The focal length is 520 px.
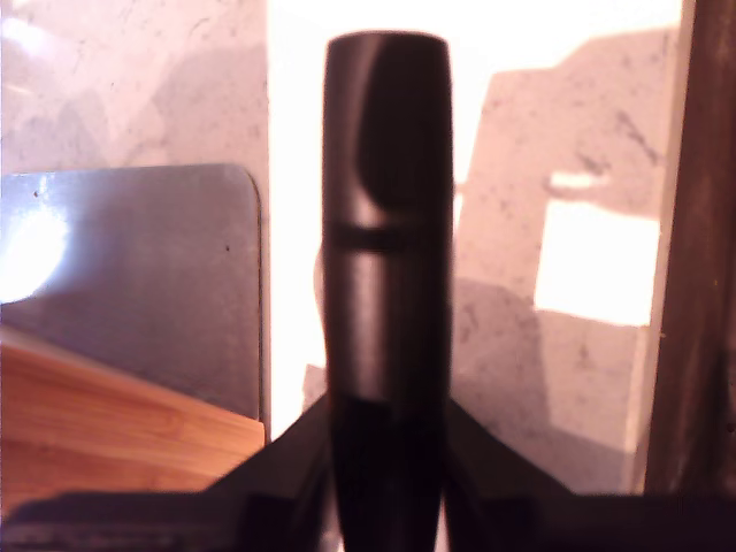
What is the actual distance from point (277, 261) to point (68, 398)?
0.244 feet

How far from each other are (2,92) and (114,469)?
0.321 metres

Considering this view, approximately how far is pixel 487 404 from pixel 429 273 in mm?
68

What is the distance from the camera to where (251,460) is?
3.46 inches

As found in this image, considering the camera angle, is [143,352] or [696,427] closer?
[696,427]

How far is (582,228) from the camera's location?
11.6 cm

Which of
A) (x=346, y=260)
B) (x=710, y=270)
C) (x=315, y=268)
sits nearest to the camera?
(x=346, y=260)

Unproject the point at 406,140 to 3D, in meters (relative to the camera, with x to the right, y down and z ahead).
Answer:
(0.004, -0.016, 0.061)

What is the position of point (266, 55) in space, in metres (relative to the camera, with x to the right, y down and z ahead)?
(-0.038, -0.078, 0.186)

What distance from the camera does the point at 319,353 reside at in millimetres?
159

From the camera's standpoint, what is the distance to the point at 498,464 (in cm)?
8.6

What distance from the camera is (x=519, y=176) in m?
0.126

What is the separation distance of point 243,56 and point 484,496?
0.175 meters

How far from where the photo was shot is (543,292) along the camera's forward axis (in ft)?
0.395

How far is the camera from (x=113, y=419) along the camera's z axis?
12.5 centimetres

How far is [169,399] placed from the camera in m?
0.139

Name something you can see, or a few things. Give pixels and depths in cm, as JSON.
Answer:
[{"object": "black rounded handle", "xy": [386, 230], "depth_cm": 6.4}]

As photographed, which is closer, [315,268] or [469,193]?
[469,193]
